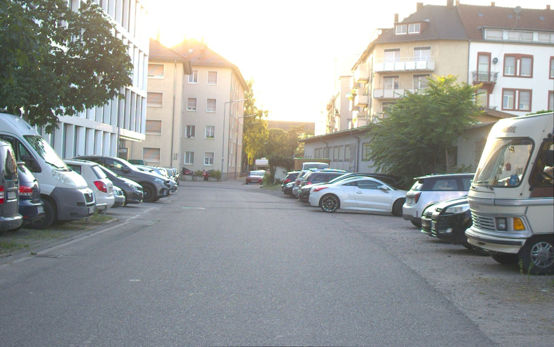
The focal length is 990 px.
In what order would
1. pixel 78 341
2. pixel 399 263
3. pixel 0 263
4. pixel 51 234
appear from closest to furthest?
pixel 78 341 < pixel 0 263 < pixel 399 263 < pixel 51 234

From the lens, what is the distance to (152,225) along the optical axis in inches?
979

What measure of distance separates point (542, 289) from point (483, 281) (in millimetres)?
959

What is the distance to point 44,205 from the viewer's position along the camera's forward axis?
19116mm

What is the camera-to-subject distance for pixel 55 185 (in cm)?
2111

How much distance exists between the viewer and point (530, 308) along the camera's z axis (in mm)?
11538

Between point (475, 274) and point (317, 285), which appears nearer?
point (317, 285)

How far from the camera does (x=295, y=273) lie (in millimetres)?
14402

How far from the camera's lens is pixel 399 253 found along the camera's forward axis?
18.1 metres

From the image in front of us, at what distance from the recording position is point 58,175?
69.5 feet

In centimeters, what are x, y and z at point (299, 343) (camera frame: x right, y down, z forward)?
(22, 152, 876)

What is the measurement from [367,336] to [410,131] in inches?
1173

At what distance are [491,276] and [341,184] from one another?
67.3ft

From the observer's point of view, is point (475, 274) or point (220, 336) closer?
point (220, 336)

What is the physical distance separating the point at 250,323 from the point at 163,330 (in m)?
0.94

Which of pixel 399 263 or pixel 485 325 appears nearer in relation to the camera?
pixel 485 325

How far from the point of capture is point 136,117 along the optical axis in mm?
72539

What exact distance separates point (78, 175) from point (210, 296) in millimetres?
10567

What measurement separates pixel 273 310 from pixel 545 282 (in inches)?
210

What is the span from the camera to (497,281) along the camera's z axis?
46.6 feet

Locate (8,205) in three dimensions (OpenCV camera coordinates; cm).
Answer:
(-442, 58, 1640)

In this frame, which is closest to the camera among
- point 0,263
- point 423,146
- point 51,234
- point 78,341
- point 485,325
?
point 78,341

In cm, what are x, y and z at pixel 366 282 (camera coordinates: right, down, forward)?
(123, 151, 1336)
